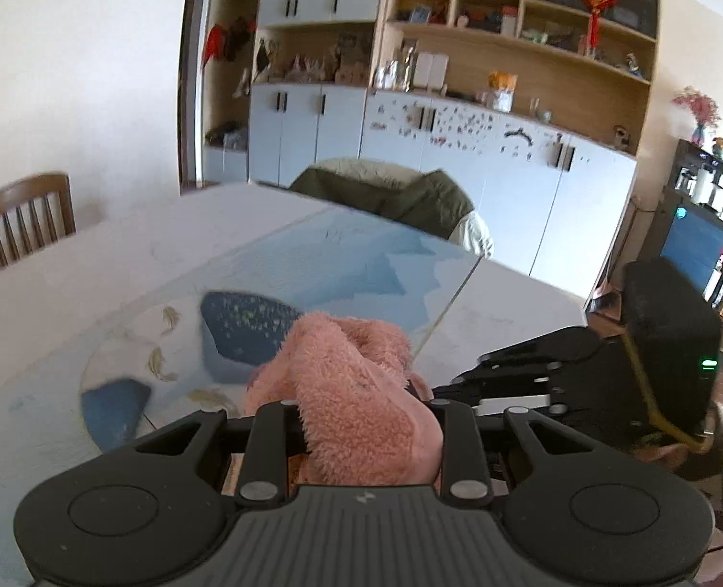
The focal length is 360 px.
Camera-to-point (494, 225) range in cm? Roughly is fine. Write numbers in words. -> one hundred ninety-three centimetres
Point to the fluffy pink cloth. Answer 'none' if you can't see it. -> (353, 388)
